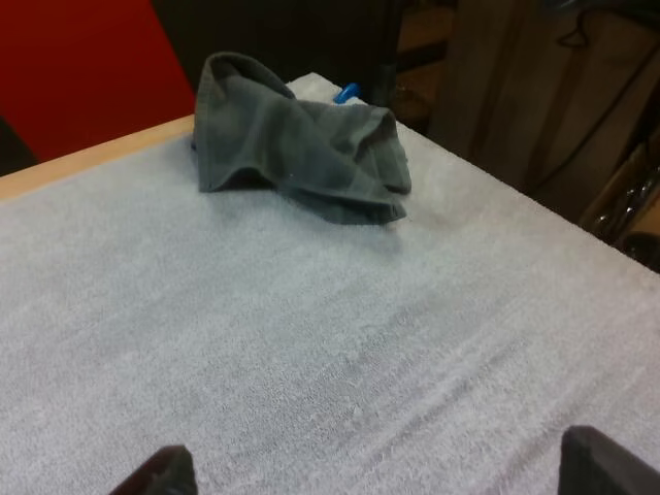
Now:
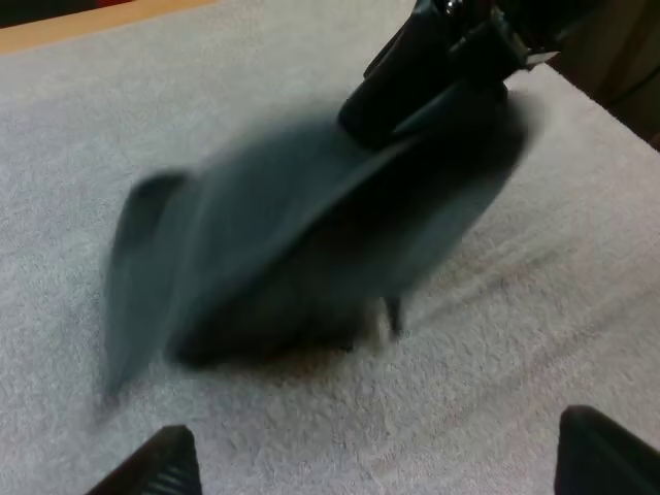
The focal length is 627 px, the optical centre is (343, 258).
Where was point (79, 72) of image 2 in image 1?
[21, 232]
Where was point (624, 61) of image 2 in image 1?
[545, 142]
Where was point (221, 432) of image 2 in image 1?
out of view
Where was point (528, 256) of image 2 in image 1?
[486, 355]
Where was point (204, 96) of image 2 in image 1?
[149, 239]
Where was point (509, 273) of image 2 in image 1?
[471, 376]
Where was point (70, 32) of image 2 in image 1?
[9, 192]
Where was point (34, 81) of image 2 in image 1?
out of view
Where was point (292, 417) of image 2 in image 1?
out of view
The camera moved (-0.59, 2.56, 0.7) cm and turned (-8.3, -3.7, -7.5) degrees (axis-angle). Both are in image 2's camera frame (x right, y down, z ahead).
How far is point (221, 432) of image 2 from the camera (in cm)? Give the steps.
In image 1: out of view, so can't triangulate
Depth ≈ 40.1 cm
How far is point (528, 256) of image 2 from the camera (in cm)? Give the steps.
In image 1: (486, 355)
Lens distortion: small
Without the rotation = (486, 355) rotated by (8.3, 3.7, 7.5) degrees = (519, 285)
Parallax in y = 285 - 256 = 29 px
Pixels from centre = 285 - 258 = 27 px
Depth = (focal length * move down - pixels from centre * move ahead) / parallax = (627 * 2.56 - 27 * 0.7) / 29 = (1605.12 - 18.9) / 29 = 1586.22 / 29 = 54.7 cm
